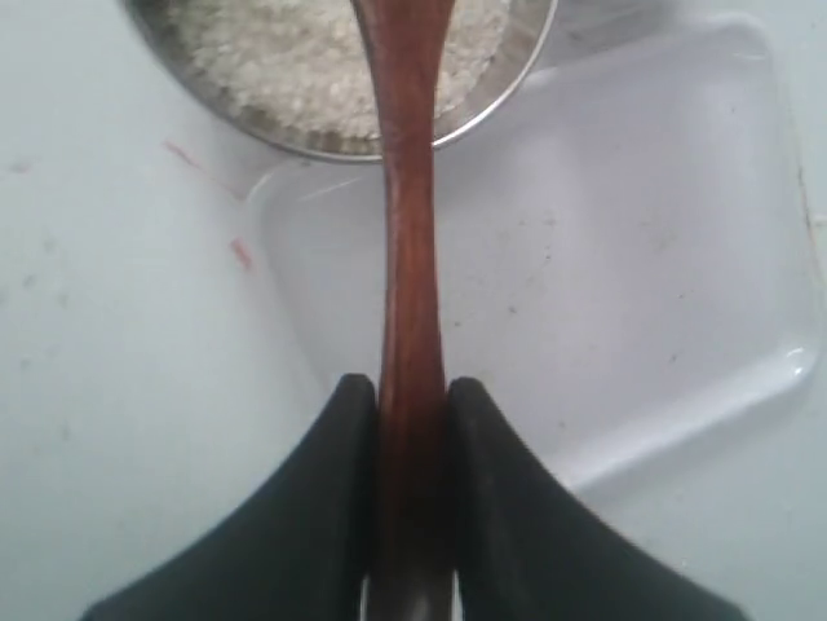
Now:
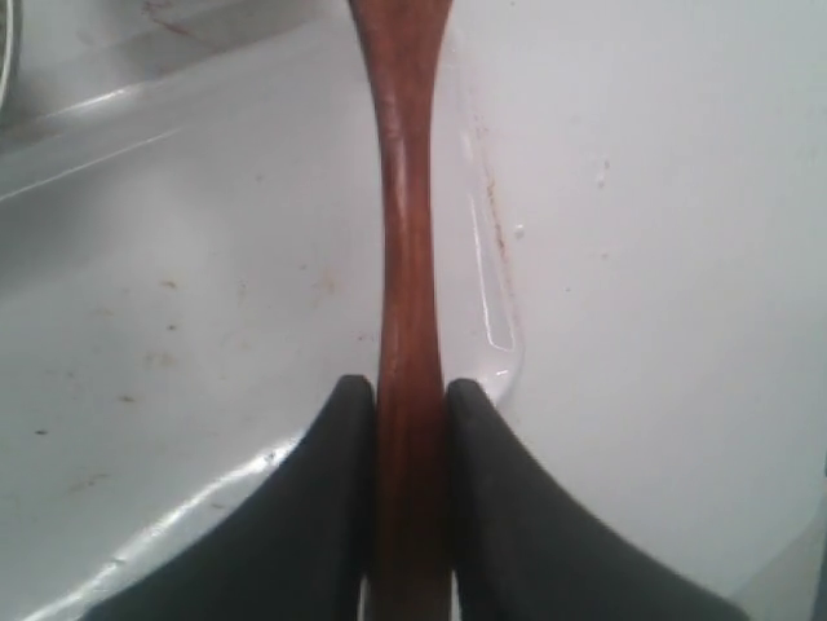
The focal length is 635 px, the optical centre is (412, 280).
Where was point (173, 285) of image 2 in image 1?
[550, 236]
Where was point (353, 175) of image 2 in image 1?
[684, 162]
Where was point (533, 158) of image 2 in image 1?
out of view
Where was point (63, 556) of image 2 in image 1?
hidden
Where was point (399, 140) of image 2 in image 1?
moved
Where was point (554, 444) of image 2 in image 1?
out of view
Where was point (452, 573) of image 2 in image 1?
on the gripper
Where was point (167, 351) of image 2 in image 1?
[540, 288]
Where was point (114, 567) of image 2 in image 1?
hidden
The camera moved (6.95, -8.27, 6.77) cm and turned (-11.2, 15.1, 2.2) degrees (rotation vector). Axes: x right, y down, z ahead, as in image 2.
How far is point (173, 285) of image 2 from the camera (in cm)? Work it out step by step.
In image 1: (550, 236)
Lens distortion: small
Corrected for the turn = (550, 236) rotated by (11.2, -15.1, -2.2) degrees = (378, 107)
Disparity in x = 378 - 173 = 205 px
Pixels from centre = 378 - 412 = -34 px
Depth = (focal length × move right - pixels from centre × move ahead) / disparity = (635 × 6.95 - (-34) × 6.77) / 205 = (4413.25 - (-230.18)) / 205 = 4643.43 / 205 = 22.7 cm
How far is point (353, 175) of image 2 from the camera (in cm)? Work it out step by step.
In image 1: (684, 162)
Lens distortion: small
Corrected for the turn = (684, 162) rotated by (11.2, -15.1, -2.2) degrees = (505, 33)
Disparity in x = 505 - 353 = 152 px
Pixels from centre = 505 - 412 = 93 px
Depth = (focal length × move right - pixels from centre × move ahead) / disparity = (635 × 6.95 - 93 × 6.77) / 152 = (4413.25 - 629.61) / 152 = 3783.64 / 152 = 24.9 cm
